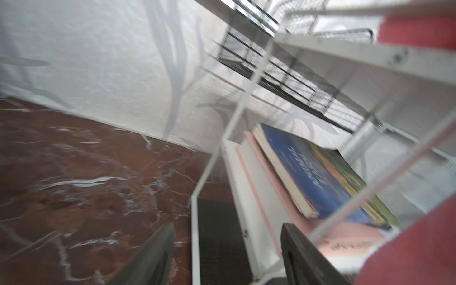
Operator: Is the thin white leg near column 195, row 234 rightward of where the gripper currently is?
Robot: No.
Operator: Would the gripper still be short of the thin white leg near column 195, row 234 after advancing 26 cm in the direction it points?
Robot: No.
